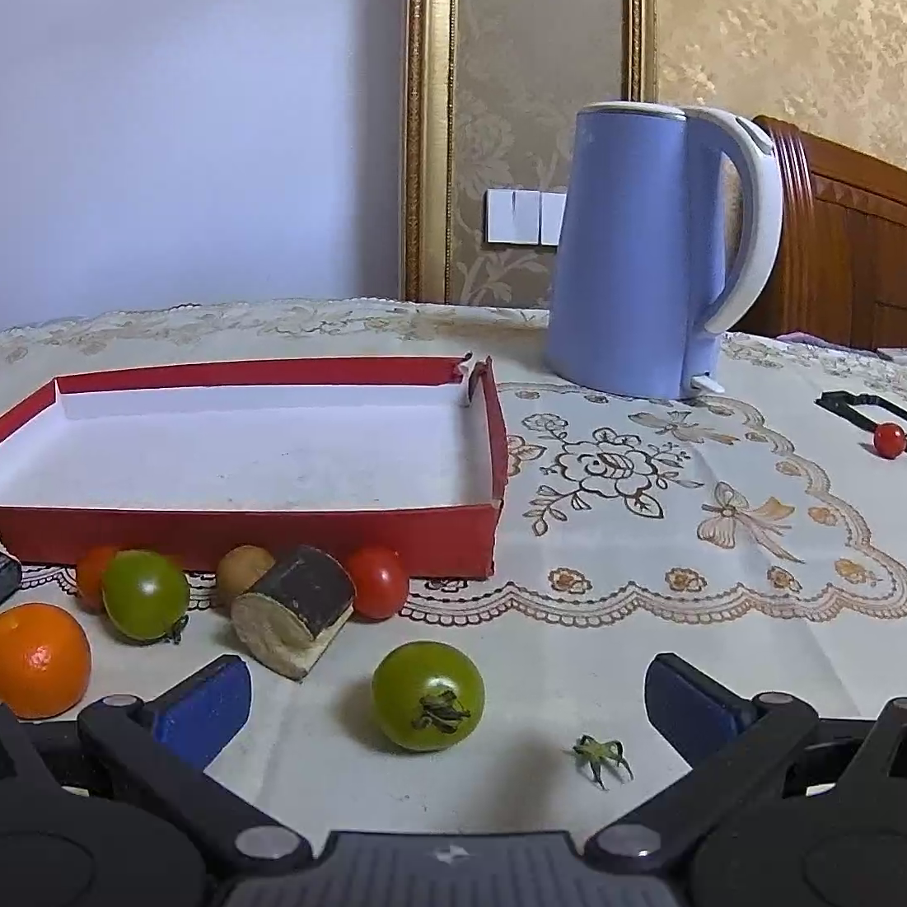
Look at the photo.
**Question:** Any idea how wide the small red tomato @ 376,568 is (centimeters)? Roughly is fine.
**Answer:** 2 centimeters.

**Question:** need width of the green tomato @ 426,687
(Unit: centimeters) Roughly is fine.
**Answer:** 3 centimeters.

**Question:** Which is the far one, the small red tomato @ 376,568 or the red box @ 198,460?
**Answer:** The red box.

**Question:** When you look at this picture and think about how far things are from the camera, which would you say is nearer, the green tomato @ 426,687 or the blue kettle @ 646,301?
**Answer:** The green tomato.

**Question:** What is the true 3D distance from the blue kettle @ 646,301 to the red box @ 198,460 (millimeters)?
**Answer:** 322 millimeters.

